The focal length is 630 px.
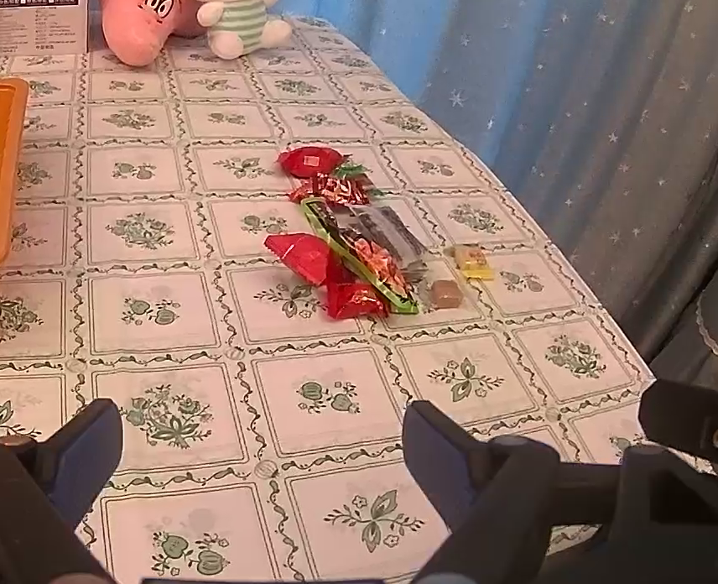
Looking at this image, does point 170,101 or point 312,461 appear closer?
point 312,461

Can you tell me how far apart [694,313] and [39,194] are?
134.8 centimetres

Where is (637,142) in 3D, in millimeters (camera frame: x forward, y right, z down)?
(1200, 594, -301)

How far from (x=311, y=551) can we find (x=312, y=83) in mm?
575

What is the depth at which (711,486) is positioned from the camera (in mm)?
82

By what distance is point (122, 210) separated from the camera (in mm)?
475

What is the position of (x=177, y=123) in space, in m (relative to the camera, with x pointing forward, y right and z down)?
(0.589, -0.179, -0.168)

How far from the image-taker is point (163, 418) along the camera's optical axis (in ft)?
1.134

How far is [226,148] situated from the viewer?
1.888 feet

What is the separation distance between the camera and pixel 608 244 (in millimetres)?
1338

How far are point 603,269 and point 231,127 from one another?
1.045 meters

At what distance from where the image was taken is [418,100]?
1130 mm

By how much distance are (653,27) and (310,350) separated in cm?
105.5

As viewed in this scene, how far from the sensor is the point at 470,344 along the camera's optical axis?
453 millimetres

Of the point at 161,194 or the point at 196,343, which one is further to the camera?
the point at 161,194

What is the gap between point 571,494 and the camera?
0.092 metres

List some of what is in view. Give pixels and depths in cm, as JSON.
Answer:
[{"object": "green-edged packet", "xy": [364, 258], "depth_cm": 45.0}]

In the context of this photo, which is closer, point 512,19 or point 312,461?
point 312,461
